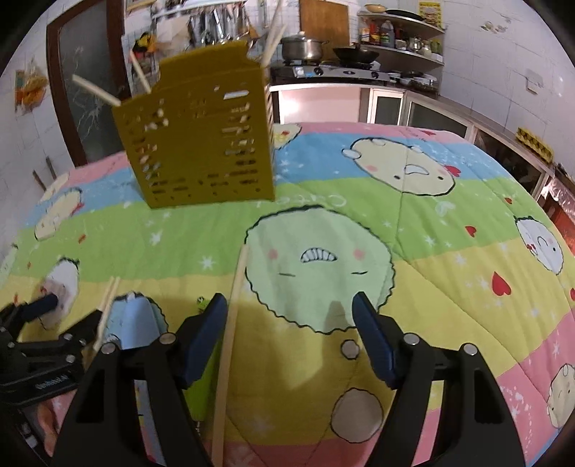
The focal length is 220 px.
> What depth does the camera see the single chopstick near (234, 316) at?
13.3 centimetres.
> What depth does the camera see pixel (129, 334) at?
11.1 centimetres.
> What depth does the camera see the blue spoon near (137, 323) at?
11.7 centimetres.
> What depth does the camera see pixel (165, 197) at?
21.4 centimetres.
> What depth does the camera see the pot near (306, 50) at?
91.1 centimetres.
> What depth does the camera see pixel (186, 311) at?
13.4 centimetres.
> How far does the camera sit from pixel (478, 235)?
15.9 centimetres.
